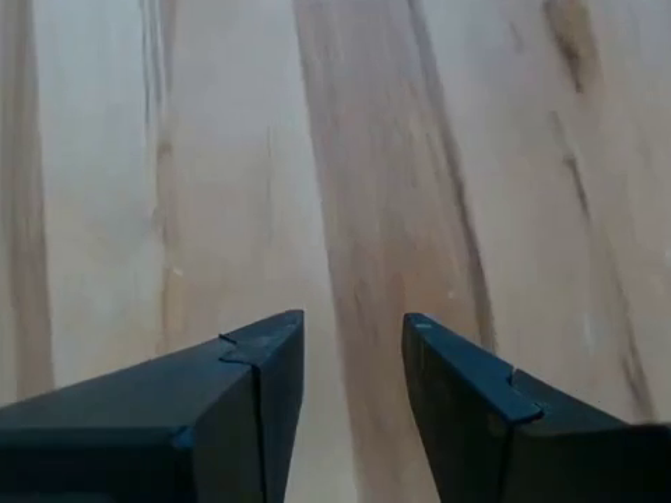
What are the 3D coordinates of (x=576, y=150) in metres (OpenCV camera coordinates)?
(0.072, -0.030, 0.140)

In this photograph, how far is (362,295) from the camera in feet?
0.456

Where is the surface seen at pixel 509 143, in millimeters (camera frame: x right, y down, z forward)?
(53, -33, 140)

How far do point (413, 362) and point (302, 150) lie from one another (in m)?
0.079

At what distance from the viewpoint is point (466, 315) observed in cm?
13.7

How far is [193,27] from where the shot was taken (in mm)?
147

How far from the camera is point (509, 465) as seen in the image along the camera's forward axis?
0.060 metres

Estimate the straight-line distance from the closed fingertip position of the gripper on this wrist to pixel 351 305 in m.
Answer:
0.029

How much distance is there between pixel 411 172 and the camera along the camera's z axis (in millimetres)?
141

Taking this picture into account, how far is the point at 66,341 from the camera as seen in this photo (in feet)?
0.461

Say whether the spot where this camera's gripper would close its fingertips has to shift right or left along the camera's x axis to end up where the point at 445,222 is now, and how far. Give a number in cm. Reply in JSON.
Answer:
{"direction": "right", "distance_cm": 2.7}

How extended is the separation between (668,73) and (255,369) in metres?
0.151

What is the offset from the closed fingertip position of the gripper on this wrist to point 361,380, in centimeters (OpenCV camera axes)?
(0.2, 2.0, 2.7)

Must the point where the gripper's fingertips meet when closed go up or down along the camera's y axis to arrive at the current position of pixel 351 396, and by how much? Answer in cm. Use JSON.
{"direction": "down", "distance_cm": 2.4}

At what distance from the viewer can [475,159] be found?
14.0 cm

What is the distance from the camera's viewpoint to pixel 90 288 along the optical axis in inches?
5.58

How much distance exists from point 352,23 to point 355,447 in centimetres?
13.2

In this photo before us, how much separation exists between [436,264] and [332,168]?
0.145 feet

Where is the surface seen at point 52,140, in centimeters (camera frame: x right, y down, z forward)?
(-9.3, -3.7, 14.6)

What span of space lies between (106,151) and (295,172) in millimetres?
62

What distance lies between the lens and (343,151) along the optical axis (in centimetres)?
14.5

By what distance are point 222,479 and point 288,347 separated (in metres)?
0.042
